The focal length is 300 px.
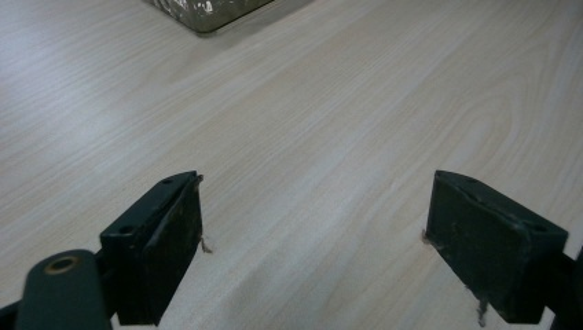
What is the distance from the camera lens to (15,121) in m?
0.19

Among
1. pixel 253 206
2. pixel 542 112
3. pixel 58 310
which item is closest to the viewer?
pixel 58 310

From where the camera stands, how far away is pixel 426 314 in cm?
11.9

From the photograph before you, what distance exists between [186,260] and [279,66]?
6.54 inches

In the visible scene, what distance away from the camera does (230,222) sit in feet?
0.48

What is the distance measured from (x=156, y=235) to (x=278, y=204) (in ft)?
0.28

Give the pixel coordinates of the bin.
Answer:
(208,10)

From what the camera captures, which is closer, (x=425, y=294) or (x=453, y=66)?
(x=425, y=294)

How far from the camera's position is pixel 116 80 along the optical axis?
21.5 centimetres

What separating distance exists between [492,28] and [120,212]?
297mm

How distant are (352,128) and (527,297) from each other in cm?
12.5

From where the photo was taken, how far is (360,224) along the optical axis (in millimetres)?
143

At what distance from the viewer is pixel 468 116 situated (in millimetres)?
182

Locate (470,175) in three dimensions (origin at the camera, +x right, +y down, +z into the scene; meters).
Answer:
(0.095, 0.005, 0.157)

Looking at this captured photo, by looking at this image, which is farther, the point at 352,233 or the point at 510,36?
the point at 510,36

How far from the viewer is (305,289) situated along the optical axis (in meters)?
0.13

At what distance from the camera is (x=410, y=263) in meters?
0.13

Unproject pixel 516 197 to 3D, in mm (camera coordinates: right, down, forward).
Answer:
(113, 16, 148)
